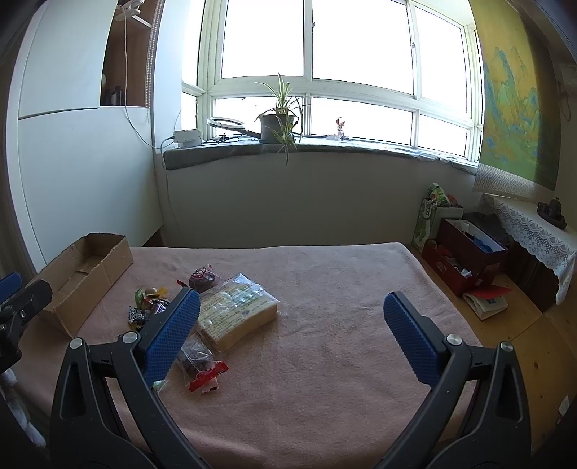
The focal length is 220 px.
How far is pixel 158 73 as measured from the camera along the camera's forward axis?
2.082 ft

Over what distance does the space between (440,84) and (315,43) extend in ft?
3.53

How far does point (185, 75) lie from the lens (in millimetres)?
1018

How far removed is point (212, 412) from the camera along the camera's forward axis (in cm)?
16.2

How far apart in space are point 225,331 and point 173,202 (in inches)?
29.17

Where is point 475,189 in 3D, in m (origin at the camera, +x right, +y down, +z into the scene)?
(0.942, -0.201, 0.828)

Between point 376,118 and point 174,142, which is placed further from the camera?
point 376,118

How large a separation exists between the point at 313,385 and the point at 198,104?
1601 mm

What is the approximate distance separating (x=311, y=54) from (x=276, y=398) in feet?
5.64

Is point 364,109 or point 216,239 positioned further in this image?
point 364,109

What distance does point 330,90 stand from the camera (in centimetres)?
130.1

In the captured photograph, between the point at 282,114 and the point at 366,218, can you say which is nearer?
the point at 282,114

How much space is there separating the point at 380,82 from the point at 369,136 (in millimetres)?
459

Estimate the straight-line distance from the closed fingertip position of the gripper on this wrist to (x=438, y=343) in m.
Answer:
0.09

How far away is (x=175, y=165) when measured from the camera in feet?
2.53

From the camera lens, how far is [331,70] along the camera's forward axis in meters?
1.26

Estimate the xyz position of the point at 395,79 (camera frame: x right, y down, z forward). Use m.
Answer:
(0.800, -1.135, 1.271)

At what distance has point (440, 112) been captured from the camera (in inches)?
52.04

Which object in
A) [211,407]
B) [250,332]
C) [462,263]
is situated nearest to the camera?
[211,407]

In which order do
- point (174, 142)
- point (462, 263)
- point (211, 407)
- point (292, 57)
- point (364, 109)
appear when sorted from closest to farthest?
point (211, 407), point (462, 263), point (174, 142), point (292, 57), point (364, 109)

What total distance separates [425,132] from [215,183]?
1615 millimetres

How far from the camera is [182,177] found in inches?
31.11

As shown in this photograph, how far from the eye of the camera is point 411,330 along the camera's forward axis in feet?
0.24

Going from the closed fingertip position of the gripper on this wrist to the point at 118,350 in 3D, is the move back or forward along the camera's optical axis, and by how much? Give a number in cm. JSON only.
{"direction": "back", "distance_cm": 7.7}

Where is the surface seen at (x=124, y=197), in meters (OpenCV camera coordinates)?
(-0.554, -0.106, 0.594)

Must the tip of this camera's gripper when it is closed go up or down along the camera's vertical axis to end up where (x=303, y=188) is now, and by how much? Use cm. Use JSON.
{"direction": "up", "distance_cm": 18.9}

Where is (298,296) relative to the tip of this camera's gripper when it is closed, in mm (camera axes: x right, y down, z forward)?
(12, 70, 213)
